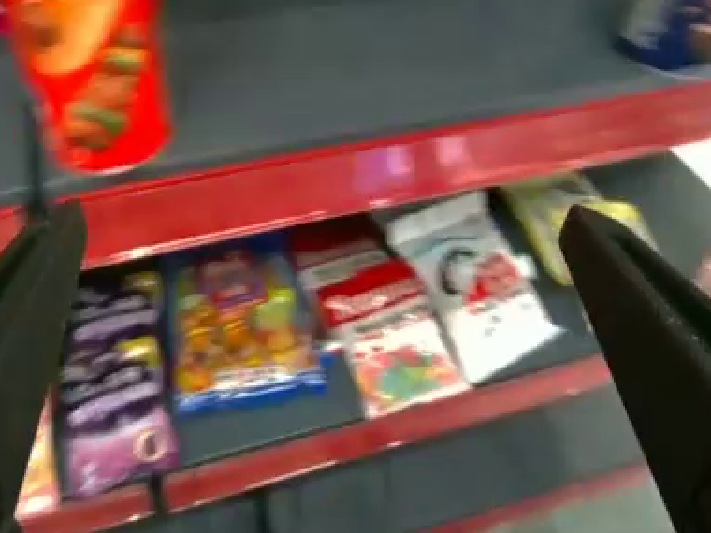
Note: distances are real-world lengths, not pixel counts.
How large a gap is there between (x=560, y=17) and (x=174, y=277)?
0.489 metres

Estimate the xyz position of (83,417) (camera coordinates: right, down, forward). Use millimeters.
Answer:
(-289, 162, 616)

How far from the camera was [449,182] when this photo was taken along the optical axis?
0.357 meters

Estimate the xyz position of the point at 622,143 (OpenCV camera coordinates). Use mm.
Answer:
(159, -75, 384)

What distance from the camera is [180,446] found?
2.047 feet

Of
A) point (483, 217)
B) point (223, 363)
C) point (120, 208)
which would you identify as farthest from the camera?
point (483, 217)

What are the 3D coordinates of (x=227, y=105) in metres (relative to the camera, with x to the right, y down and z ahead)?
(-0.073, -0.092, 0.339)

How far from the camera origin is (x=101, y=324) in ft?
2.237

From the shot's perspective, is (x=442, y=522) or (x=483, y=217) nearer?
(x=483, y=217)

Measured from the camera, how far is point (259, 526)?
95.7cm

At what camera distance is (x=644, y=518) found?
1.190m

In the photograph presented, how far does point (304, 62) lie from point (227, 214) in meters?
0.119

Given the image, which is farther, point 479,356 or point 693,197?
point 693,197

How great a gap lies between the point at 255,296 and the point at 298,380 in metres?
0.116

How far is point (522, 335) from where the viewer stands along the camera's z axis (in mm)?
749

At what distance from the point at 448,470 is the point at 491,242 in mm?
472

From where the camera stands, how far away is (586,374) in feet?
2.540

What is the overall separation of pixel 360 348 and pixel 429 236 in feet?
0.575

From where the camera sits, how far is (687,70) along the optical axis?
0.390m

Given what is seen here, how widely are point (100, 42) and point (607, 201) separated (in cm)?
81.4

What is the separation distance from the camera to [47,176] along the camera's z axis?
29.5 centimetres

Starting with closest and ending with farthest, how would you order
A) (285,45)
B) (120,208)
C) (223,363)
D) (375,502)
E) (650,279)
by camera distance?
(650,279) → (120,208) → (285,45) → (223,363) → (375,502)
